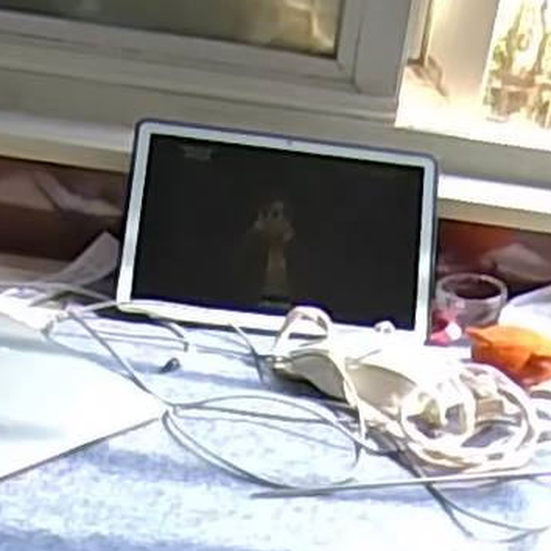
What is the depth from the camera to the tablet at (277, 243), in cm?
78.6
